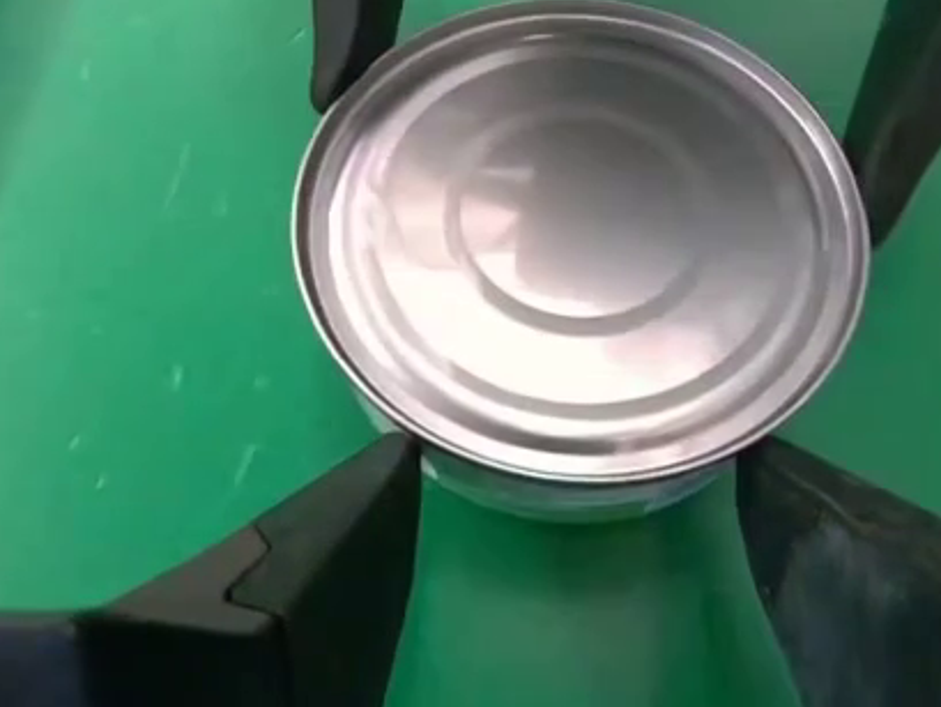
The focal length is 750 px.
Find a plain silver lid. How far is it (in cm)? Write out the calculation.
Location: (580, 229)
Edges: (368, 412), (784, 77)
Span in the image = sqrt((784 - 368)^2 + (412 - 77)^2) = 534 px
Actual span: about 7.9 cm
Depth = focal length * actual span / span in the image = 750 * 7.9 / 534 = 11.1 cm
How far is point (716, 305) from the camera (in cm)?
10.3
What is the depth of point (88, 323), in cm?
13.6
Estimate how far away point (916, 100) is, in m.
0.105
